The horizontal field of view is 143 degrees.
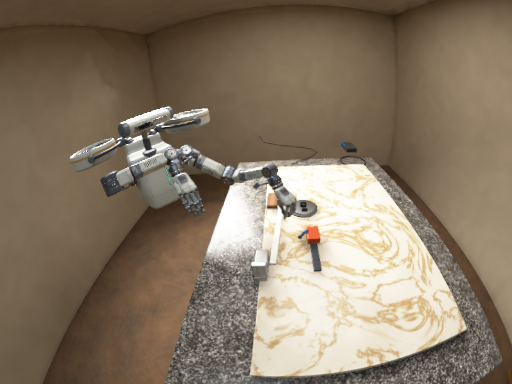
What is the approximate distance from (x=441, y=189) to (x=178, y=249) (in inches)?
130.63

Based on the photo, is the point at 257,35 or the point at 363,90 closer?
the point at 257,35

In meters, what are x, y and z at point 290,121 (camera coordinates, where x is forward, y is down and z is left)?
(3.175, -1.145, -0.560)

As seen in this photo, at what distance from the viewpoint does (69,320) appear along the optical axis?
1.164 meters

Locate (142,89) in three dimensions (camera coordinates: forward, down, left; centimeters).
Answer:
(268.5, -165.6, 183.3)

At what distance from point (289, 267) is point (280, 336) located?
31.6 cm

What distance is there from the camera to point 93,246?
176.7cm

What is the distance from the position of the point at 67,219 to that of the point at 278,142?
3192 millimetres

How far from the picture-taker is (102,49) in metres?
1.657

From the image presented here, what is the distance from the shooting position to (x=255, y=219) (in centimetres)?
121.5

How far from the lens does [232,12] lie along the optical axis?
2.290 metres

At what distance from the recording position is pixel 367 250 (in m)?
0.843

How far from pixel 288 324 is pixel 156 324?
4.436ft

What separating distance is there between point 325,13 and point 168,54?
260.2 centimetres

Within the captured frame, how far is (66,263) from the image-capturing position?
4.407 feet

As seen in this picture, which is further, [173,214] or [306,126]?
[306,126]

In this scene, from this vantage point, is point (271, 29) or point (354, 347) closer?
point (354, 347)

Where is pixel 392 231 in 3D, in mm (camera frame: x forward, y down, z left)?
(912, 210, -724)

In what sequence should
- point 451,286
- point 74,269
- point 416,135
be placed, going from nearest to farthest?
point 451,286
point 74,269
point 416,135

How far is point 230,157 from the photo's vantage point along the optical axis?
3.598m

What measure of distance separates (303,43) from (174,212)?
3170mm

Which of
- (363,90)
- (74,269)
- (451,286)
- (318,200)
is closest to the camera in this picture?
(451,286)

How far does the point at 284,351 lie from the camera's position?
1.716 ft
